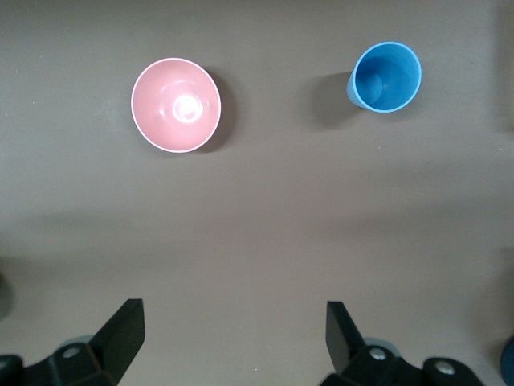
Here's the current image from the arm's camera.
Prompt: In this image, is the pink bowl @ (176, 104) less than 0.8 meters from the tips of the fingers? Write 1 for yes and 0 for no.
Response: 1

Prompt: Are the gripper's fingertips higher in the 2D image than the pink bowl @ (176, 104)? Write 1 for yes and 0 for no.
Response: 0

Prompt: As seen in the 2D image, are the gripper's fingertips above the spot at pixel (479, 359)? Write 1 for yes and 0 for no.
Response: 1

